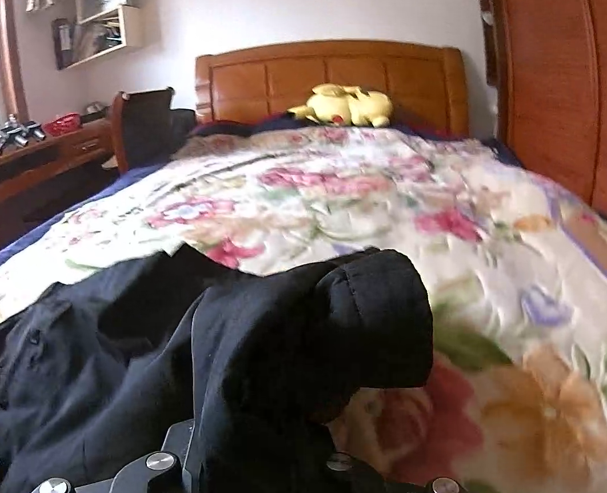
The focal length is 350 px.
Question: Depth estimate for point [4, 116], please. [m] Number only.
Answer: 1.37

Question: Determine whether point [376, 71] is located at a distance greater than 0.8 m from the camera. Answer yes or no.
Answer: Yes.

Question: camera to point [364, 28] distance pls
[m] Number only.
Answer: 1.64

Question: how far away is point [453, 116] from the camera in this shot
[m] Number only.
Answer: 1.70

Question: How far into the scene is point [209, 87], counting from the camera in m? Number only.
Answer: 1.84

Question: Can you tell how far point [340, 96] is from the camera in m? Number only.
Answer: 1.68

